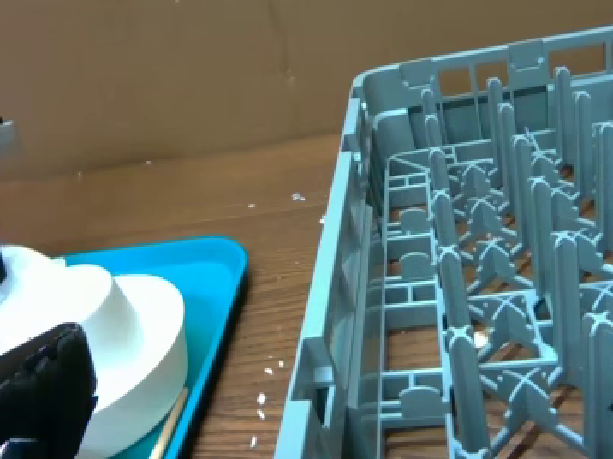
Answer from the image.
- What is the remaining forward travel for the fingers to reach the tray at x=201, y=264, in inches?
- about 12.0 in
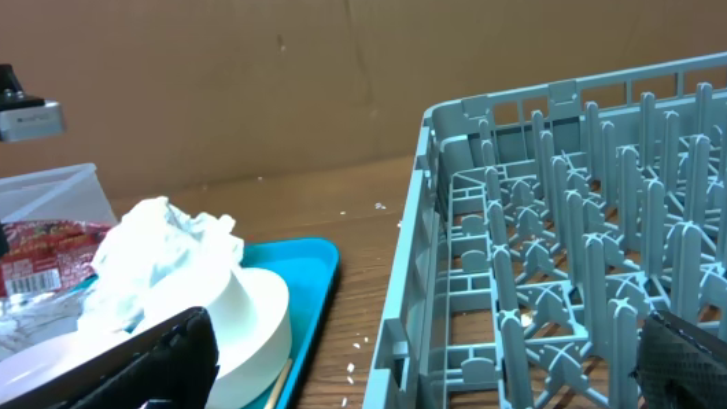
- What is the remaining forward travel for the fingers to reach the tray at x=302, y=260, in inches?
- about 12.0 in
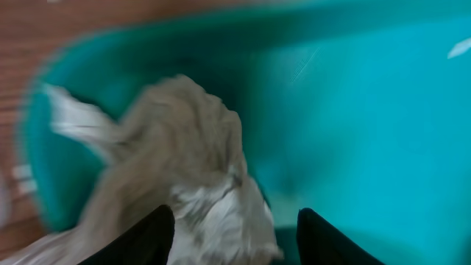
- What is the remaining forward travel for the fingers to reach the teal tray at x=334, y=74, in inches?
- about 1.0 in
